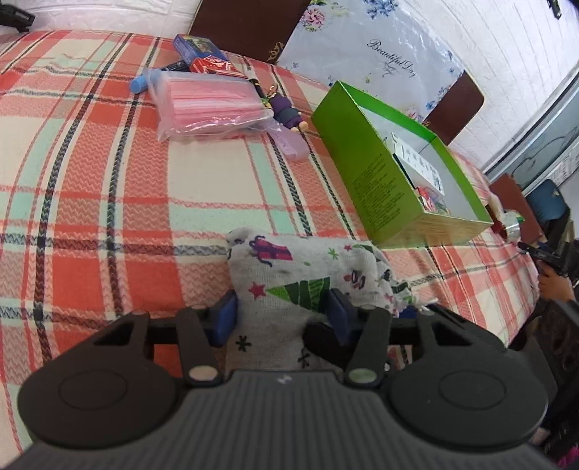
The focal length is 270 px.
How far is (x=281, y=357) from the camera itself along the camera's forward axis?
130mm

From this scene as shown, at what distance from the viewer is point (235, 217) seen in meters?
0.197

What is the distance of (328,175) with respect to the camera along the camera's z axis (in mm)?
288

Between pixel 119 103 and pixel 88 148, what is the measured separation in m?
0.071

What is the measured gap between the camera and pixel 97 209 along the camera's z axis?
147 mm

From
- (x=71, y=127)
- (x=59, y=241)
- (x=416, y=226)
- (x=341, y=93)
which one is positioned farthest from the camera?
(x=341, y=93)

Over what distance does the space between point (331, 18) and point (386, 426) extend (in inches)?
21.50

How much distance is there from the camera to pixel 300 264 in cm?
14.2

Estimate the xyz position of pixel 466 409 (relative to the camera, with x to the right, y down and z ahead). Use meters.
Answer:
(0.042, 0.040, 0.041)

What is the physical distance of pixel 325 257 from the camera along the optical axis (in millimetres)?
150

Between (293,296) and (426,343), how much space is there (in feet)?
0.246

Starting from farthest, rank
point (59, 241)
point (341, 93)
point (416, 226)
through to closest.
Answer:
point (341, 93) > point (416, 226) > point (59, 241)

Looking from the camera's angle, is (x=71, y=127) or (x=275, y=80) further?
(x=275, y=80)

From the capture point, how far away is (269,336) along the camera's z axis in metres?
0.129

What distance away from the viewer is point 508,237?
1.948 ft

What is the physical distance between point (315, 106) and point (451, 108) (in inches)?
21.76

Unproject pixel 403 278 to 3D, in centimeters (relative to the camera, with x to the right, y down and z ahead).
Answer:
(12.4, 4.6, 25.6)

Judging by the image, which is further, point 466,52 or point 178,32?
point 466,52

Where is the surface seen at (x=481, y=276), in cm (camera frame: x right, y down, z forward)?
(34.6, 7.4, 37.2)

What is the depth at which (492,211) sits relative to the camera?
1.890 ft

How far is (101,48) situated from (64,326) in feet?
1.153

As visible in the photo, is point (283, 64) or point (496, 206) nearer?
point (283, 64)

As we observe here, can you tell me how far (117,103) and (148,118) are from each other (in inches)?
1.66
